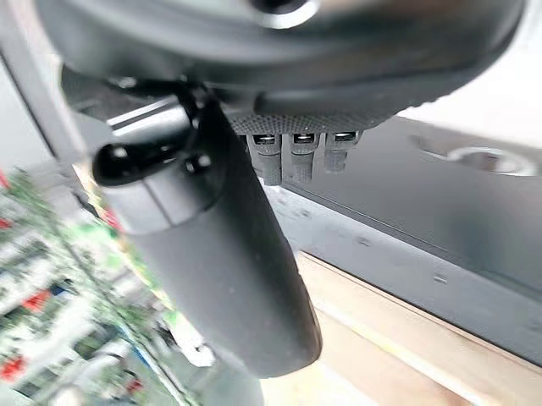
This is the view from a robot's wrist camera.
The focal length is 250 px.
**Question:** Please report the distance between the lens and the point at (335, 264).
**Answer:** Approximately 0.400m.

**Question:** How much extra depth does the point at (414, 112) have over the point at (168, 238)?
**Answer:** Approximately 0.528m.

**Question:** Say whether the point at (346, 225) is located less than 0.14m from the camera that shot this. Yes or no?
**Answer:** No.

**Question:** Depth check: which is nearer the camera, the point at (516, 275) or the point at (229, 288)?
**Answer:** The point at (229, 288).

**Question:** I'd like the distance from the camera to the point at (218, 310).
**Answer:** Approximately 0.068m.

